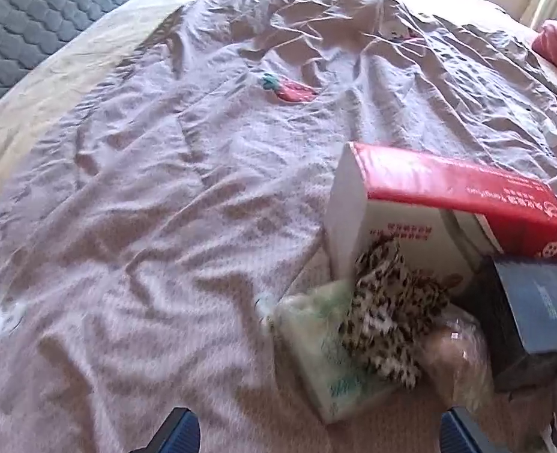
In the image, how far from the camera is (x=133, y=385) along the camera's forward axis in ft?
0.612

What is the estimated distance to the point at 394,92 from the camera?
43.9 cm

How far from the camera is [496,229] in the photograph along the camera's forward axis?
0.689 ft

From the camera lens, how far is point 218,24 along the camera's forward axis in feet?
1.695

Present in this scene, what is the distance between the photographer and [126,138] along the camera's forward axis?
1.104 ft

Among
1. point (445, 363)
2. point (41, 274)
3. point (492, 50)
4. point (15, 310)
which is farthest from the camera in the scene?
point (492, 50)

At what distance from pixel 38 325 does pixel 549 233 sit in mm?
359

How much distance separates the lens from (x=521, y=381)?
0.200m

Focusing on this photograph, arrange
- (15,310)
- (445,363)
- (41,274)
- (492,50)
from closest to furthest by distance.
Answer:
1. (445,363)
2. (15,310)
3. (41,274)
4. (492,50)

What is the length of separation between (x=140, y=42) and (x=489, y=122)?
545mm

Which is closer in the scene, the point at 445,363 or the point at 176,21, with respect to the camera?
the point at 445,363

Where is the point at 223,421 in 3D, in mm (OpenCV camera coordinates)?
(-32, 103, 179)

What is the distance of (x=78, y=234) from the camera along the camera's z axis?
0.258 m

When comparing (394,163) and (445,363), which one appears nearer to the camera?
(445,363)

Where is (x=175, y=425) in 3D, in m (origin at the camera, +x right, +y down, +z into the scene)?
(-0.033, 0.058, 0.098)

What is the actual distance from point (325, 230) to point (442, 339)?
133 mm

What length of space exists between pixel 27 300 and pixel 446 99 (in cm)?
54.7

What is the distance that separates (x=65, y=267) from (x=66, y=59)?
452mm

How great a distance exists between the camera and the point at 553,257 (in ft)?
0.724

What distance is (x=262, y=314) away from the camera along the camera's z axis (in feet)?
0.734

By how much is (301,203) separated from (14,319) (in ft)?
0.781

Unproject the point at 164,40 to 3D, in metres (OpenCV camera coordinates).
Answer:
(-0.168, -0.278, 0.473)

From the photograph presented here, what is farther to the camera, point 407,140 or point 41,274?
point 407,140
